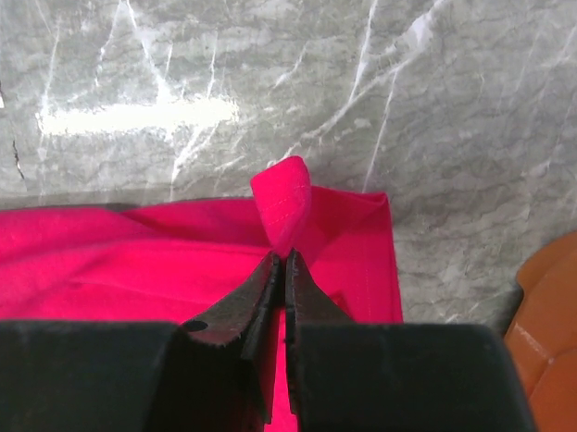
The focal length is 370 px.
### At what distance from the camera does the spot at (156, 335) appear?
0.034 m

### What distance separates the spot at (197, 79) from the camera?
0.198 m

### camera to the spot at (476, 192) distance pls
0.208 m

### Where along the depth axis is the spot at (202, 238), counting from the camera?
0.212 m

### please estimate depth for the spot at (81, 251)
0.210 m

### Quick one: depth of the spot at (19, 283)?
0.222 m

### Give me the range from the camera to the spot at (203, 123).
0.203 m

